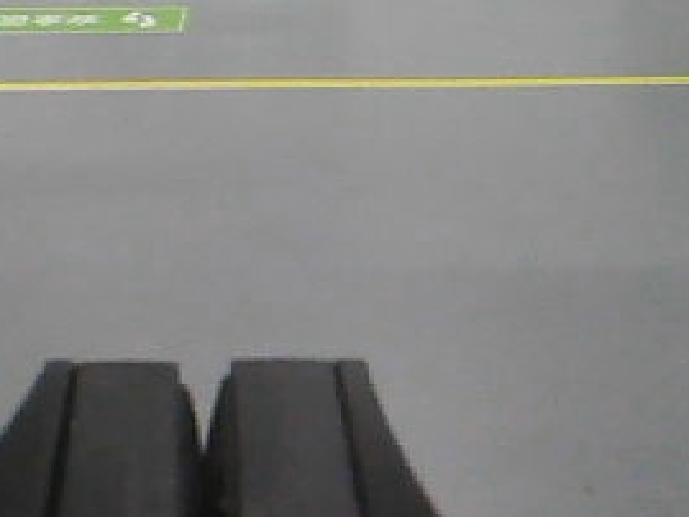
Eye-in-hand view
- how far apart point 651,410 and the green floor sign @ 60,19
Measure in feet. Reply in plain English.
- Measured point to point, point 651,410 and the green floor sign @ 60,19 are 7.2 feet apart.
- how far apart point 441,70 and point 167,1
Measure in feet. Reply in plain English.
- Measured point to point, point 441,70 and point 167,1 are 3.1 feet apart.
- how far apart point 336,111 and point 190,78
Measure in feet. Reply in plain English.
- Measured point to point, point 336,111 and point 190,78 are 1.3 feet apart.
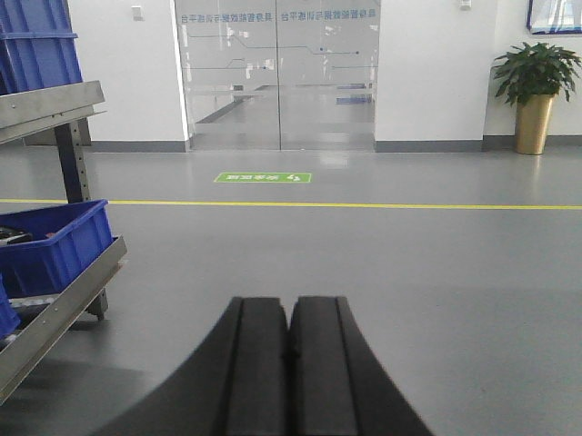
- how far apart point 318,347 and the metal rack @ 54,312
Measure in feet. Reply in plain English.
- Measured point to point, point 318,347 and the metal rack @ 54,312 are 4.0 feet apart.
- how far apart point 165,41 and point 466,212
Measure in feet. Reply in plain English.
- Measured point to point, point 165,41 and point 466,212 are 9.2 feet apart.
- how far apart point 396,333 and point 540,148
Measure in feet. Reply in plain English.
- Measured point to point, point 396,333 and point 540,148 are 9.8 feet apart.
